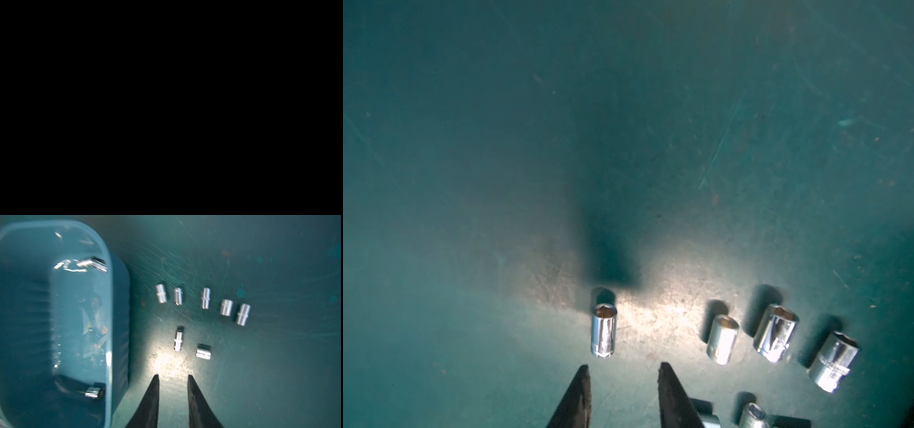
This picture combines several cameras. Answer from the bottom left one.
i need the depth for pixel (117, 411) Approximately 205mm.
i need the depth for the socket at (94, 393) Approximately 196mm.
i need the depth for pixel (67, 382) Approximately 213mm.
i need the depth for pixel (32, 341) Approximately 180mm.
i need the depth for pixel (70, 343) Approximately 206mm.
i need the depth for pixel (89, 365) Approximately 205mm.
